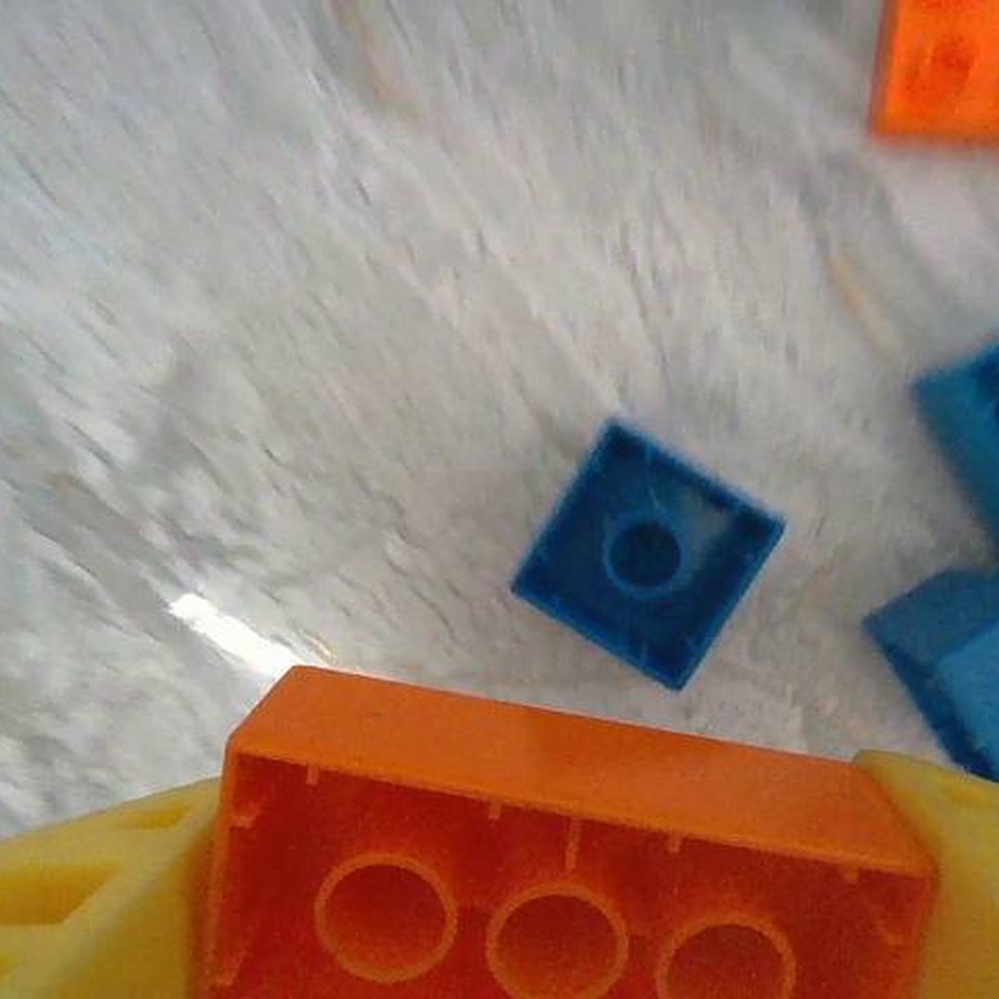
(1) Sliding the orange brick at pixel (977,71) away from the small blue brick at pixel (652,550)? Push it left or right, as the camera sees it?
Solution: right
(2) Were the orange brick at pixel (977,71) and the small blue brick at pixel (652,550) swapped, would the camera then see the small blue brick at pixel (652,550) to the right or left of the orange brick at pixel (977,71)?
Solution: right
